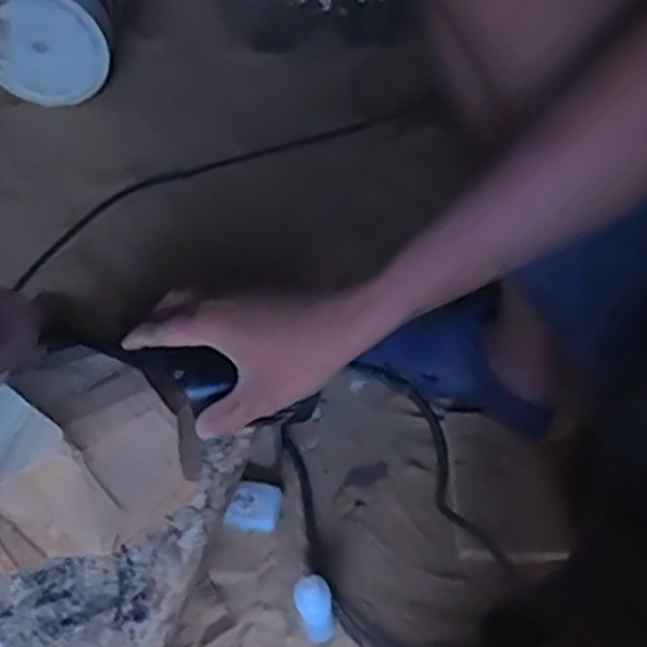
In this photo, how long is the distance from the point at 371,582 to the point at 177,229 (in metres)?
0.518

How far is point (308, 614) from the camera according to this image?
64.4cm

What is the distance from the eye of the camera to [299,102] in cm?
118.3

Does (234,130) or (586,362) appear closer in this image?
(586,362)

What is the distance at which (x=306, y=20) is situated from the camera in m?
1.329

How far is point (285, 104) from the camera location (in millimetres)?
1183

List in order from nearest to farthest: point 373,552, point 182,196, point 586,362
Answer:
1. point 586,362
2. point 373,552
3. point 182,196

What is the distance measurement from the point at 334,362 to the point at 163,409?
1.066 feet

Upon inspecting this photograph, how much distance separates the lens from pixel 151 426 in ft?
0.636

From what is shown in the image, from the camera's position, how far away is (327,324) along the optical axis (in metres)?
0.507

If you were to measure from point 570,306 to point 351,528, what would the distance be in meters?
0.295

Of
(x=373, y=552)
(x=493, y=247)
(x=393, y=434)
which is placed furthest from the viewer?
(x=393, y=434)

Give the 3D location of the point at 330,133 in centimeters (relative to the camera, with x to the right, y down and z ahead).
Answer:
(0.6, -24.2, 114.7)

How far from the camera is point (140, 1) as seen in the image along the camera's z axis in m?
1.269

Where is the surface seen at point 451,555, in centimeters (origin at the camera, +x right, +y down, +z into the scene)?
(11.2, 20.3, 73.7)

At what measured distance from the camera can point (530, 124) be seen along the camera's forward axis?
0.515 m

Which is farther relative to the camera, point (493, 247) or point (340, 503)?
point (340, 503)

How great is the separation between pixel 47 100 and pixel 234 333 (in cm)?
79.2

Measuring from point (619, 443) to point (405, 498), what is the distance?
293mm

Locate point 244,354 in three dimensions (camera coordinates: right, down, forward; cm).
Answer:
(-4.9, 1.9, 51.9)

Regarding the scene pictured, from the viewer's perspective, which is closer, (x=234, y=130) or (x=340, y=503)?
(x=340, y=503)

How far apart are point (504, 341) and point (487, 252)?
0.826 feet

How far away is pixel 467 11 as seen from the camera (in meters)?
0.574
